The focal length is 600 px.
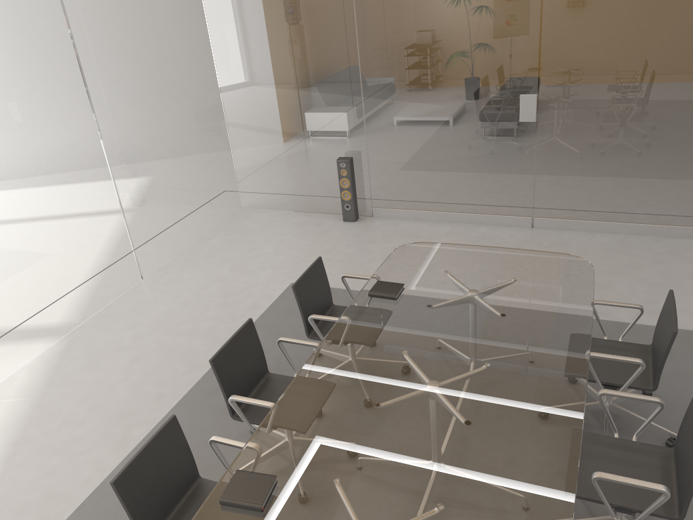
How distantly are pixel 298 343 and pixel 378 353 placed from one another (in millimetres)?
542

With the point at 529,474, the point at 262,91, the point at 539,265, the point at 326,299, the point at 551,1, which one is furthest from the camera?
the point at 262,91

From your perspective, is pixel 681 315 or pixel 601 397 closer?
pixel 601 397

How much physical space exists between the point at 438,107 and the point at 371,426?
12.9ft

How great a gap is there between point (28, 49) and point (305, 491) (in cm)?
396

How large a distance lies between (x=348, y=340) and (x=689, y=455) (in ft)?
5.46

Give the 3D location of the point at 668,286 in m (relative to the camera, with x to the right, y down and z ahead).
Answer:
(2.57, 0.21, 4.79)

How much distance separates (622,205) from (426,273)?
2.73 m

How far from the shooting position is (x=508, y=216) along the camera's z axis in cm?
605

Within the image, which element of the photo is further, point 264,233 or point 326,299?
point 264,233

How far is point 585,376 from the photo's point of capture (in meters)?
2.83

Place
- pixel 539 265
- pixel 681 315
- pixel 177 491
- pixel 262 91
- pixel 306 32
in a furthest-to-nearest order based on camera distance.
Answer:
pixel 262 91
pixel 306 32
pixel 681 315
pixel 539 265
pixel 177 491

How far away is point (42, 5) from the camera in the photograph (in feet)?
15.0

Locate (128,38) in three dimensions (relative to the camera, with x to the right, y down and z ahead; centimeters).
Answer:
(-196, -200, 542)

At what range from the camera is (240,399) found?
3061 mm

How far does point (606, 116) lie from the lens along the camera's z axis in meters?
5.29

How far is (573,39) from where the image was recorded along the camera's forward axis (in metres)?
5.11

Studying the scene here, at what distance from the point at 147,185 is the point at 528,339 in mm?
4084

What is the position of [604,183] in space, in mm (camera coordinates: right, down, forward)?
(2383, -711, 5555)

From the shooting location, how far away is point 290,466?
2514mm

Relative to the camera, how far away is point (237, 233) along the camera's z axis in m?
6.64

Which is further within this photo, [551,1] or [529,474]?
[551,1]

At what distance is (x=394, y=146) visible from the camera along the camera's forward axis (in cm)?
620
